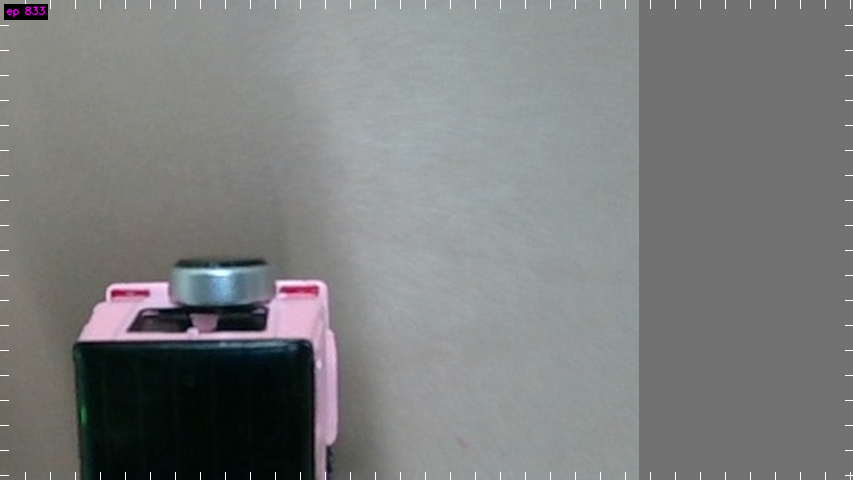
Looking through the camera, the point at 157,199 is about 204 mm away.
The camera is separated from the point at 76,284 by 203 mm.
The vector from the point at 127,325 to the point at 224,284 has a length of 19 mm.
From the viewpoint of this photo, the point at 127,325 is 128 mm away.
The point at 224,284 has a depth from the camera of 134 mm.
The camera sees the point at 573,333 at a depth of 211 mm.
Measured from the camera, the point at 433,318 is 208 mm away.
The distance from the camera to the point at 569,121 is 209 mm.
